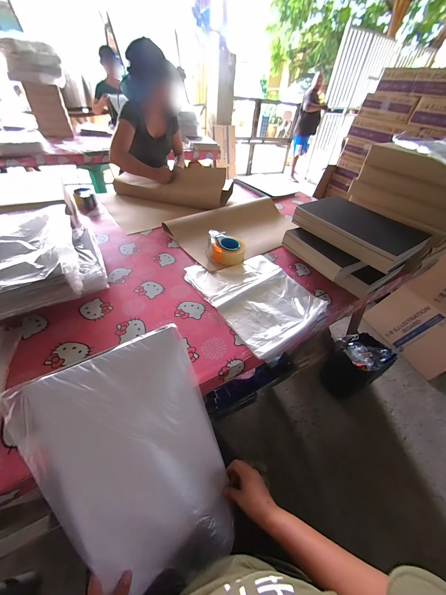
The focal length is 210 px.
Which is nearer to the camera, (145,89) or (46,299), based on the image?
(46,299)

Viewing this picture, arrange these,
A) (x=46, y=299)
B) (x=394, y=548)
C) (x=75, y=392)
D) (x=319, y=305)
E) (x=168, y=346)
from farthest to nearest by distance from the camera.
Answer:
(x=394, y=548) > (x=319, y=305) > (x=46, y=299) > (x=168, y=346) > (x=75, y=392)

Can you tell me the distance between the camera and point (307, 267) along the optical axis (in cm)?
84.5

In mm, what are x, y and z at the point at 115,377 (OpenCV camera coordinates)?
(-190, 141, 379)

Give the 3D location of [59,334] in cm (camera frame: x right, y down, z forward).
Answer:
(-42.4, 9.5, 55.4)

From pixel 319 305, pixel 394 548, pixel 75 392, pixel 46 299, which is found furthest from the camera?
pixel 394 548

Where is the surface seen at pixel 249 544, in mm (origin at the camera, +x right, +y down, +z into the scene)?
(71, 673, 584)

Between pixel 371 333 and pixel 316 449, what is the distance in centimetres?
105.0

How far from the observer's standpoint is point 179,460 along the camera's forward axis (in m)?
0.38

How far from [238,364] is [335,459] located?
106.2 centimetres

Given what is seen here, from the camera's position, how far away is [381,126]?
5.086ft

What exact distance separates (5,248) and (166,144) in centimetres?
110.8

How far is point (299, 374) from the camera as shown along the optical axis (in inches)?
51.53

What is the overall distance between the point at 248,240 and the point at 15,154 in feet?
6.46

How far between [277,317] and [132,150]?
1.20 m

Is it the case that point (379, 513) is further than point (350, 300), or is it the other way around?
point (379, 513)

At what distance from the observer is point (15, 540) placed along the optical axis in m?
0.73

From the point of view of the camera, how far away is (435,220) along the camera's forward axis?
2.456ft

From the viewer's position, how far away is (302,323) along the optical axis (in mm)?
624

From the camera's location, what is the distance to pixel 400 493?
3.313 feet

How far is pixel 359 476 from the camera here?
1.05 metres

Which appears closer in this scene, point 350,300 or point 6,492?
point 6,492

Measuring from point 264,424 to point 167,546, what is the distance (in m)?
0.94
